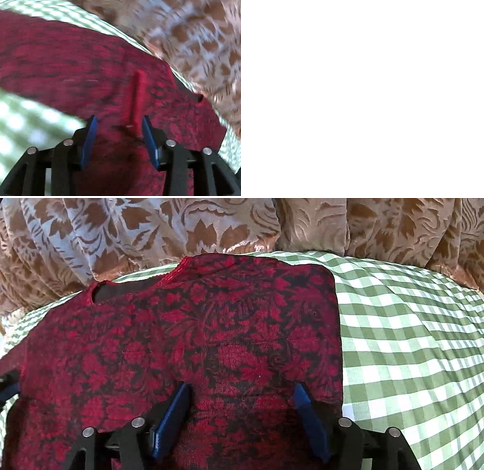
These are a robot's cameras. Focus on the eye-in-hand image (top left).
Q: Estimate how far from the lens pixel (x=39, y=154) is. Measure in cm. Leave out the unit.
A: 6.5
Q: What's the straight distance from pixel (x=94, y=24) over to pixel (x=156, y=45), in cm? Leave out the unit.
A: 15.4
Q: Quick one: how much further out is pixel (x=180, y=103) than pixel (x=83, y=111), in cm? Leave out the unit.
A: 8.6
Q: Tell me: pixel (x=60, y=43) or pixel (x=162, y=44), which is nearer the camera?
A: pixel (x=60, y=43)
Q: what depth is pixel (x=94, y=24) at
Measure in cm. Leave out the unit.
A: 22.2
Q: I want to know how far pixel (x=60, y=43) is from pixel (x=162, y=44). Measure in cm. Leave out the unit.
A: 23.0
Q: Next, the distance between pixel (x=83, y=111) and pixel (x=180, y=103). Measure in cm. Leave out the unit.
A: 17.8
